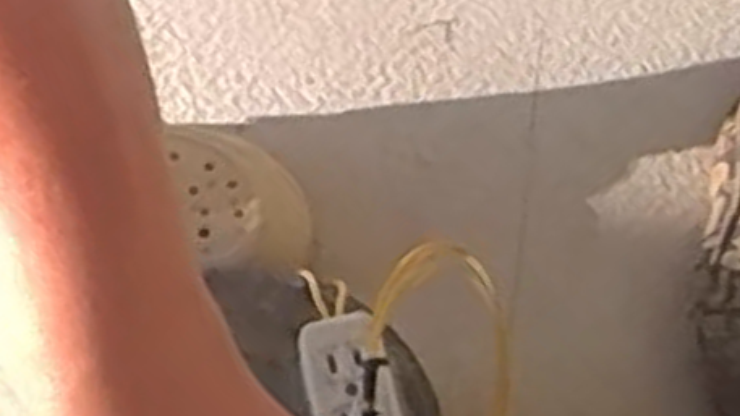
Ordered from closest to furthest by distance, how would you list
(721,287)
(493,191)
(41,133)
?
(41,133) < (721,287) < (493,191)

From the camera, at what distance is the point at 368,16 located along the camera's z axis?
870 millimetres

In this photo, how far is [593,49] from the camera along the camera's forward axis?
84.0cm

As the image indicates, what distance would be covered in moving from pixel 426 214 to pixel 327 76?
0.129 meters

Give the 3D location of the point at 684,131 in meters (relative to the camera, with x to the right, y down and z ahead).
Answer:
(0.207, -0.050, 0.798)

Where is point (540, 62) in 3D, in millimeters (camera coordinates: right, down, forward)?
(116, -100, 835)

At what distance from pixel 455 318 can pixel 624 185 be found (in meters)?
0.188

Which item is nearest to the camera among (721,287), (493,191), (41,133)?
(41,133)

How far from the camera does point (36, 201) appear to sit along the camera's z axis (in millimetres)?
222

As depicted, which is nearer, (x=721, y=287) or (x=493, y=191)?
(x=721, y=287)

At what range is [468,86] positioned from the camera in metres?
0.833

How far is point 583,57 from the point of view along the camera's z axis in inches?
32.94

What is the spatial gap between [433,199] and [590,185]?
0.102m

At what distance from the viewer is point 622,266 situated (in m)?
0.736

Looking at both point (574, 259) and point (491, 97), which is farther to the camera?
point (491, 97)

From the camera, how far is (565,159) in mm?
797

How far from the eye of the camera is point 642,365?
2.349 feet

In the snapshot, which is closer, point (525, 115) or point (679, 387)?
point (679, 387)

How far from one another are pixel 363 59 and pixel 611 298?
0.249 metres

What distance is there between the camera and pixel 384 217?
79.4 cm

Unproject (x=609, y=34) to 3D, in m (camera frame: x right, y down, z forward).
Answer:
(0.167, -0.121, 0.845)

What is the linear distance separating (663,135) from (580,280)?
0.412ft

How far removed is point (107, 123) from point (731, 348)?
502mm
